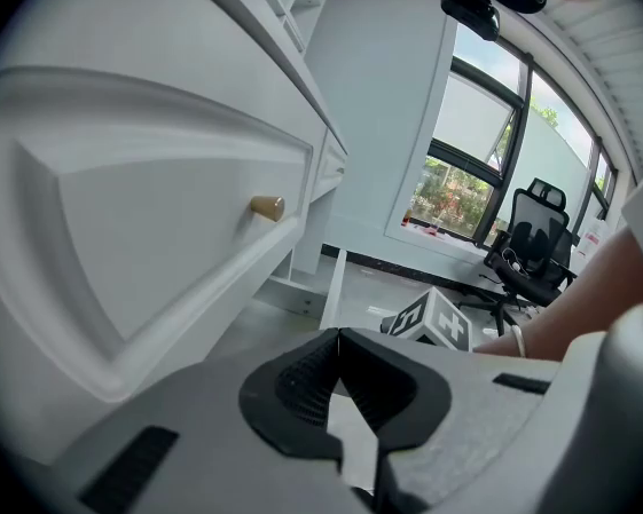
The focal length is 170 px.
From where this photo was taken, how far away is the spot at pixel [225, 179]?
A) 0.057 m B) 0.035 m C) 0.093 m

C)

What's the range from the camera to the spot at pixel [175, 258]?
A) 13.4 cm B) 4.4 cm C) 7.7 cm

C)

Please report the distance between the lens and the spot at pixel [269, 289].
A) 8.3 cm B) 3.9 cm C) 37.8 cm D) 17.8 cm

C)

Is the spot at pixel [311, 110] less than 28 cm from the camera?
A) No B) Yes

B)

